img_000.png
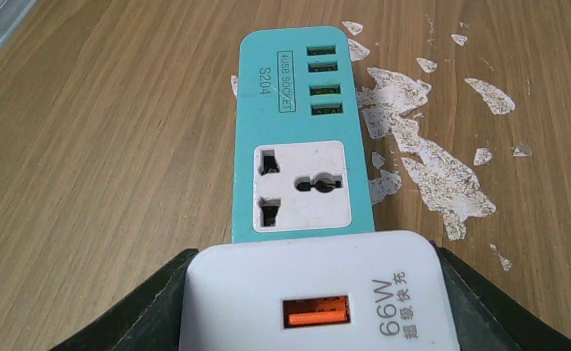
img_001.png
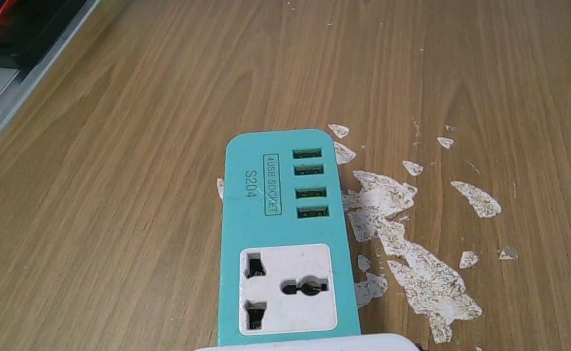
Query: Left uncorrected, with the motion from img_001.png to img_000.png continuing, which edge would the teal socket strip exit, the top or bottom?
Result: top
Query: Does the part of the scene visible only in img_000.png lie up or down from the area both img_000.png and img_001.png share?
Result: down
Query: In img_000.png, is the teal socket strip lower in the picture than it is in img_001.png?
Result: no
